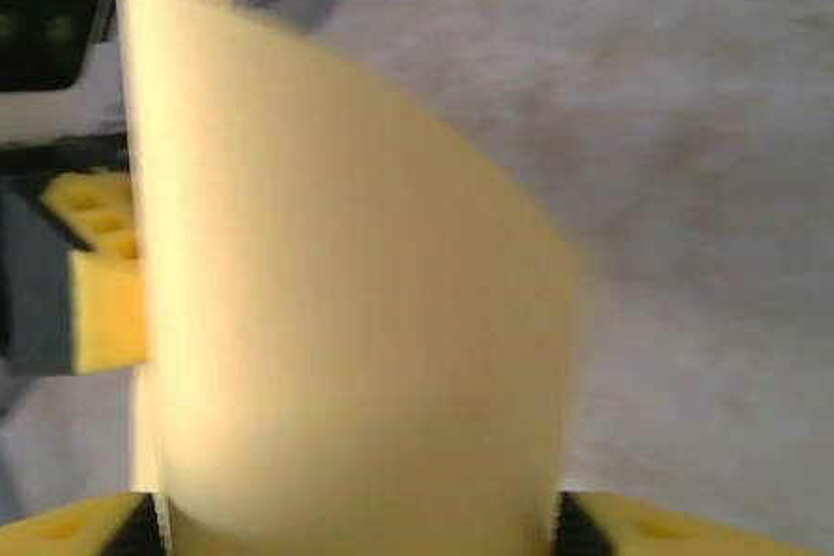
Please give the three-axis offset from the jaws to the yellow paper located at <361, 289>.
0.0 cm right, 3.4 cm up and 0.0 cm forward
